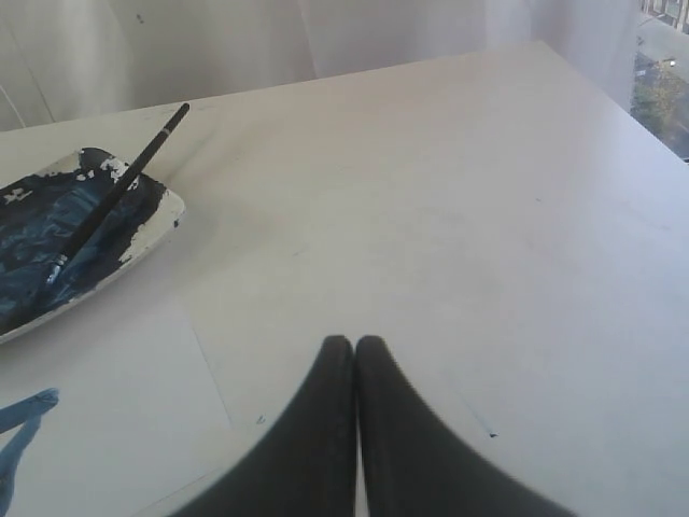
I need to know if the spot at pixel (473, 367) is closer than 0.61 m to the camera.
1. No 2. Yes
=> 2
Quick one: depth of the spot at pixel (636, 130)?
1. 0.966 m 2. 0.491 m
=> 2
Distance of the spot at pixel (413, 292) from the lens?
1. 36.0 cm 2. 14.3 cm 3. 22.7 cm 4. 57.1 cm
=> 1
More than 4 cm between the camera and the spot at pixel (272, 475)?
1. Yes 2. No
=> 1
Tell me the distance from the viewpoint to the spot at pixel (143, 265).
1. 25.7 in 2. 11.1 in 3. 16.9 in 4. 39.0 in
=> 3
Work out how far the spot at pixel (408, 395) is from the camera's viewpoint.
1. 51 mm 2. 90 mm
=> 2
